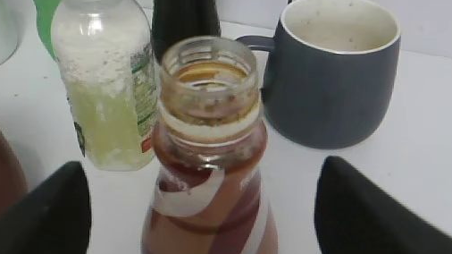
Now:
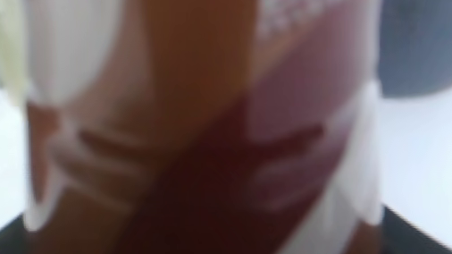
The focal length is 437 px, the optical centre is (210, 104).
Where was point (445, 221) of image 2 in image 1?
hidden
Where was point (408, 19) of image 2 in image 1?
[316, 107]
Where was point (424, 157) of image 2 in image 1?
hidden
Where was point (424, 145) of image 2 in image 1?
hidden
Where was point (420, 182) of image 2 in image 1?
hidden
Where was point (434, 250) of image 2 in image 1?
on the gripper
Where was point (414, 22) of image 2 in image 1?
[319, 109]
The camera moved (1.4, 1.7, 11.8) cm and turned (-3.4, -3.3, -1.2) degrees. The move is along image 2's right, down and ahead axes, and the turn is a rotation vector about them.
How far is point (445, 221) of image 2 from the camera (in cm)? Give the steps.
Match in image 1: hidden, so can't triangulate
Depth by eye ~ 14.3 cm
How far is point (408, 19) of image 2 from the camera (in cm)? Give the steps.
Match in image 1: (316, 107)
Lens distortion: small
Corrected for the turn = (316, 107) rotated by (3.4, 3.3, 1.2) degrees = (343, 83)
Shift in x = 343 - 408 = -65 px
Pixels from centre = 343 - 210 = 133 px
Depth = (focal length * move right - pixels from centre * move ahead) / shift = (437 * 1.4 - 133 * 11.8) / (-65) = (611.8 - 1569.4) / (-65) = -957.6 / (-65) = 14.7 cm
